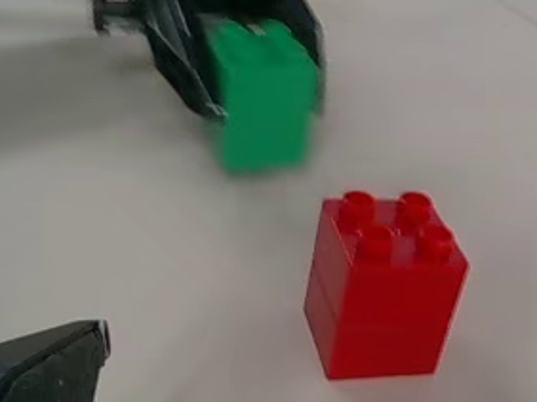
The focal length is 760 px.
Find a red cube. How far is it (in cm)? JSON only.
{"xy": [383, 286], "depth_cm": 18.6}
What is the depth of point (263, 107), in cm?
26.2
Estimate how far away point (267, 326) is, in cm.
21.5
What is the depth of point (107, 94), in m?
0.319
